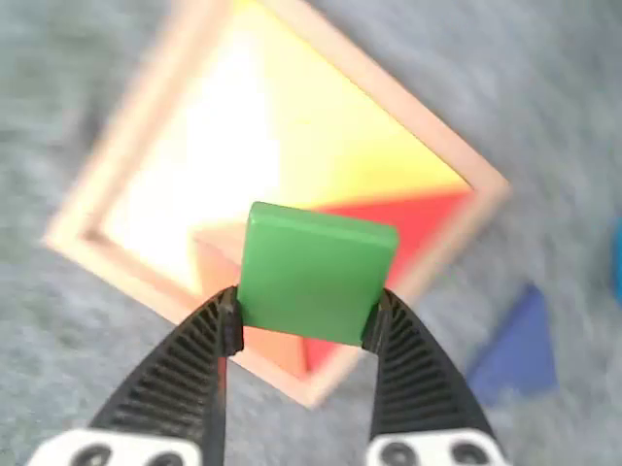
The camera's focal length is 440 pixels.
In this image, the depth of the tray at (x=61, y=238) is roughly 6.5 in.
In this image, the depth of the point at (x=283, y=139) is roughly 6.2 in.
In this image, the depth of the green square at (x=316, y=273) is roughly 4.5 in.
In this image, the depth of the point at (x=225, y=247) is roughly 6.8 in.
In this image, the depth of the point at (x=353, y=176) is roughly 6.3 in.
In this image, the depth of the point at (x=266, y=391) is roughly 7.7 in.
